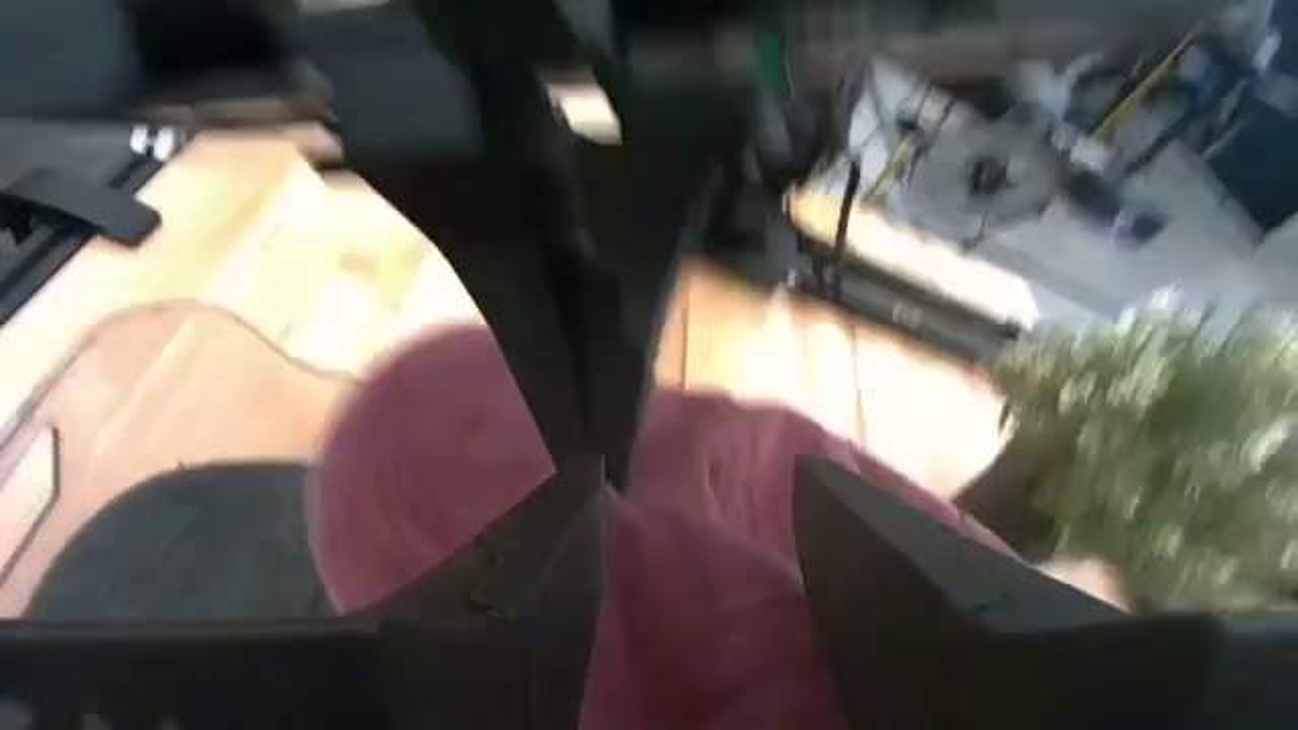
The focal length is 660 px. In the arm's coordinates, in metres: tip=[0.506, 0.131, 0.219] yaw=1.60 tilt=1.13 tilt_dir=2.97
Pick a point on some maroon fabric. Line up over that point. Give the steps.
Maroon fabric: pixel (704, 662)
Spot straight below the gripper: (671, 518)
Offset right in the picture: about 0.005 m
Offset up in the picture: about -0.024 m
Picture right, in the arm's axes = (cos(yaw), sin(yaw)) = (cos(1.60), sin(1.60)) = (-0.029, 1.000)
Picture up, in the arm's axes = (-sin(yaw), cos(yaw)) = (-1.000, -0.029)
Move = offset right * picture right + offset up * picture up = 0.005 * (-0.029, 1.000) + (-0.024) * (-1.000, -0.029) = (0.024, 0.006) m
New position = tip + move = (0.506, 0.131) + (0.024, 0.006) = (0.530, 0.137) m
Length of the move = sqrt(0.024^2 + 0.006^2) = 0.025 m
Lined up already (within 0.02 m)? 0.025 >= 0.02, so no
